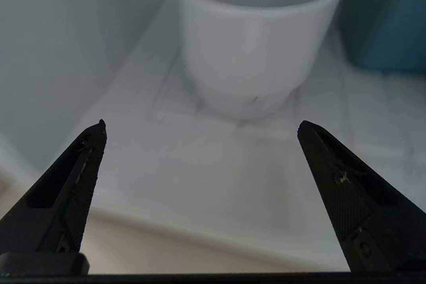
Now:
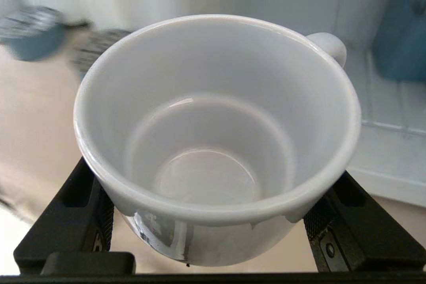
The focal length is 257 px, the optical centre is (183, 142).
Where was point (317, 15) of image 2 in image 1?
out of view
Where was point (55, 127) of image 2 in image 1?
out of view
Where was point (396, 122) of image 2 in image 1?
[390, 143]
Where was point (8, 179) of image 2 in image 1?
out of view
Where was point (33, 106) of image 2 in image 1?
out of view
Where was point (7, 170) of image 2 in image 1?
out of view
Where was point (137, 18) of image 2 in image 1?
out of view
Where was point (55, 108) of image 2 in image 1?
out of view
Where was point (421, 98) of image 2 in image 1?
out of view
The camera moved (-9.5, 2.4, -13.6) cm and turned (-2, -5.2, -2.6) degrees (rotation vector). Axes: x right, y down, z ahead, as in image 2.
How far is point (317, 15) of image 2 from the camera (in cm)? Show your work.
In image 1: out of view, so can't triangulate
Estimated depth ≈ 35.1 cm
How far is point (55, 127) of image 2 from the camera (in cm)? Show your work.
In image 1: out of view, so can't triangulate
Estimated depth ≈ 42.3 cm
